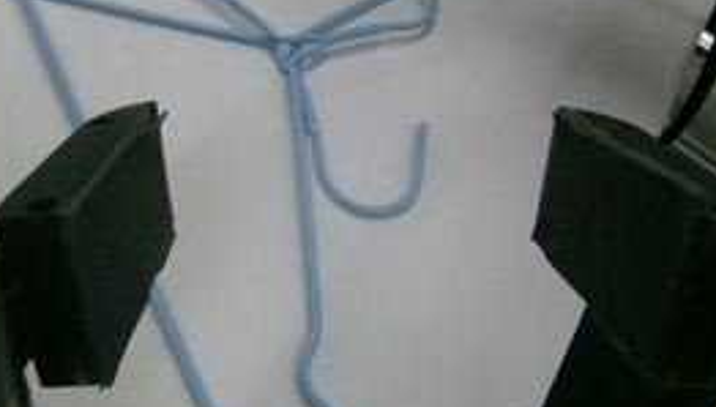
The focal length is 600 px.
Input: how much farther is the surface at column 526, row 211 compared to the surface at column 83, row 151
Output: Approximately 20.0 centimeters
Input: Tell me the distance from the camera to the surface at column 449, row 228.
Output: Approximately 27.0 centimeters
Input: Estimate the distance between the camera and the surface at column 400, row 353.
Output: Approximately 23.5 centimeters
Input: Quick one: depth of the surface at column 433, row 61?
Output: Approximately 31.6 centimeters
Input: Checking: how far is the surface at column 588, row 348 from my camera right now?
Output: Approximately 26.6 centimeters
Input: How far is it from the surface at column 209, row 86 over to the surface at column 588, row 348?
Output: Approximately 20.5 centimeters
